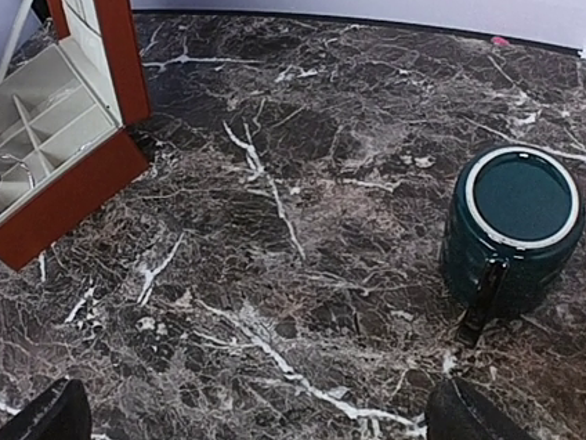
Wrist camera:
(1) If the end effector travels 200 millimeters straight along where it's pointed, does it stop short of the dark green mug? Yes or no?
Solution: No.
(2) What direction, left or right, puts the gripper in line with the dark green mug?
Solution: Right.
